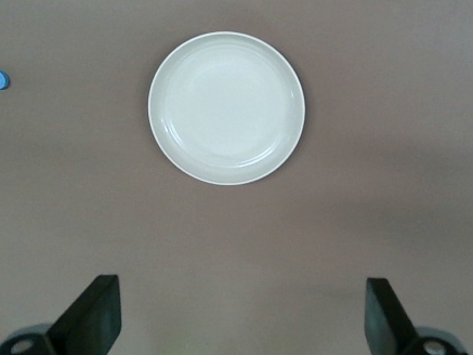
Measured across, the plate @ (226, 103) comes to 19.9 cm.
